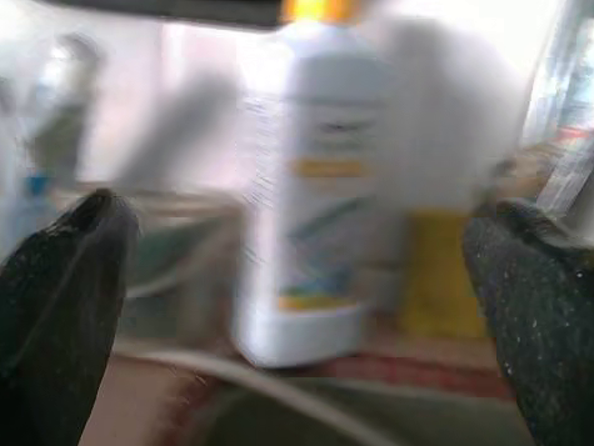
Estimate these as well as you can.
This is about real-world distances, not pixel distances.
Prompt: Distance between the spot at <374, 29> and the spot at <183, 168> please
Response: 0.171 metres.

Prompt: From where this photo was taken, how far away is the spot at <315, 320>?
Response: 0.310 metres.

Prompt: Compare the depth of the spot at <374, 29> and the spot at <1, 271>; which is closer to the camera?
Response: The spot at <1, 271>.

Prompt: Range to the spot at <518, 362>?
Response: 0.086 metres.

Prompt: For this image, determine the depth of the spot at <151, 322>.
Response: 0.290 metres.

